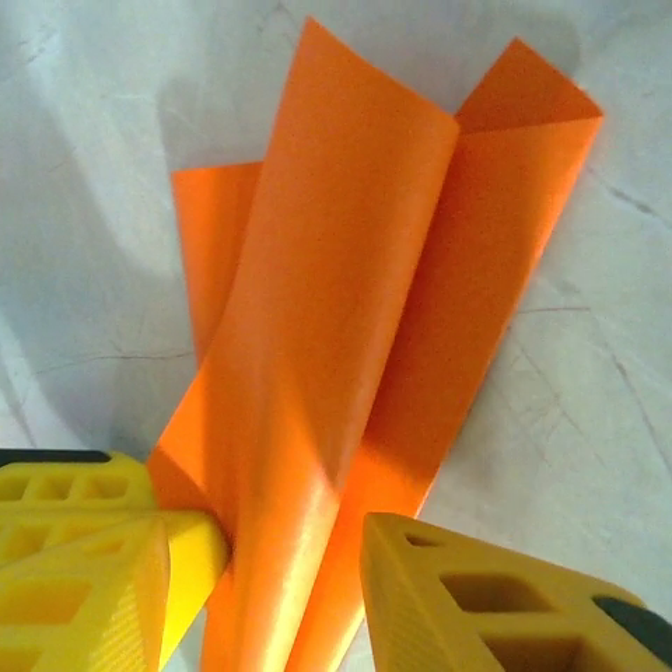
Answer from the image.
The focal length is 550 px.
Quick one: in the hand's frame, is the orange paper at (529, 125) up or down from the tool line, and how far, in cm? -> up 6.6 cm
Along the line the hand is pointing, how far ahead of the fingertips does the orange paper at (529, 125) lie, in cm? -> 0.5 cm
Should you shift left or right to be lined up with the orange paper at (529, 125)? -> right
